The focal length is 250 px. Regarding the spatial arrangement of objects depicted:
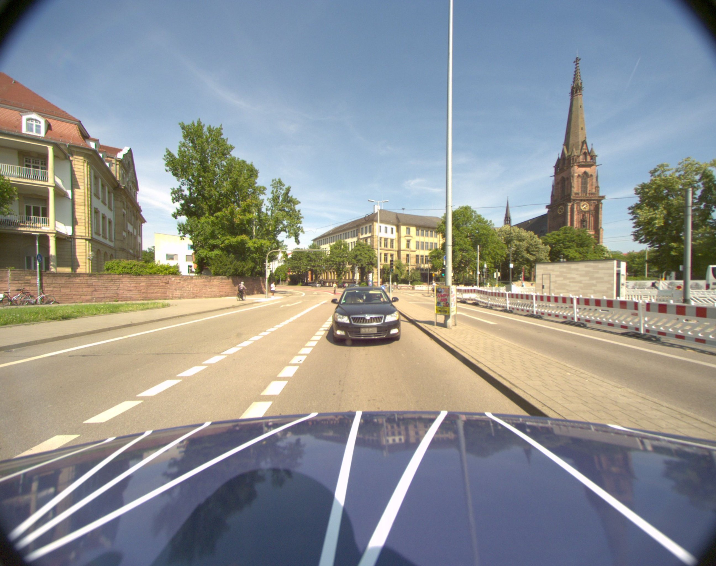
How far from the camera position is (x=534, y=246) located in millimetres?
61938

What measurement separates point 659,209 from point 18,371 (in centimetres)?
6212

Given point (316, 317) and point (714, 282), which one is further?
point (714, 282)

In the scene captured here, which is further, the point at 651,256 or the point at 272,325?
the point at 651,256

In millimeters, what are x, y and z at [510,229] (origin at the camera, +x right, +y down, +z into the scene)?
(38056, -14219, 63318)

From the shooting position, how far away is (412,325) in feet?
30.0

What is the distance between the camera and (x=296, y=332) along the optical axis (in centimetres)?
893

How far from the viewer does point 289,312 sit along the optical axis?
15.0 metres

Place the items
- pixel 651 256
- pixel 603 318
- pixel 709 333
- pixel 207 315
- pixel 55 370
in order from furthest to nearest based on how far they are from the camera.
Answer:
pixel 651 256 > pixel 207 315 > pixel 603 318 > pixel 709 333 > pixel 55 370

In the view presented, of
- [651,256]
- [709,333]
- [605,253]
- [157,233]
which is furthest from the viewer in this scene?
[605,253]

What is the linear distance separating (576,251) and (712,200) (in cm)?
3604

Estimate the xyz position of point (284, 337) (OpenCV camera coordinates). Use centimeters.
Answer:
(-242, 166, 810)

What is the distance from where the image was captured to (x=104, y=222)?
106ft

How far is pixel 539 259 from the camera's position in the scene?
6292cm

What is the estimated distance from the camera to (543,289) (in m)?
16.4

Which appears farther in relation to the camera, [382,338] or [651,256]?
[651,256]

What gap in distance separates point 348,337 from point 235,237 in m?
28.4

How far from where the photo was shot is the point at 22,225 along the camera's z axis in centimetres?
2403

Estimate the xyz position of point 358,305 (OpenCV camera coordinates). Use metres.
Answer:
(-0.04, 0.65, 8.36)

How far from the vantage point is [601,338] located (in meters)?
7.72

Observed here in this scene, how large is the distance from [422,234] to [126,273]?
7291cm

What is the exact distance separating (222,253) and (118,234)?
21.3 m

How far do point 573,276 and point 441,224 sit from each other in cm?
5507
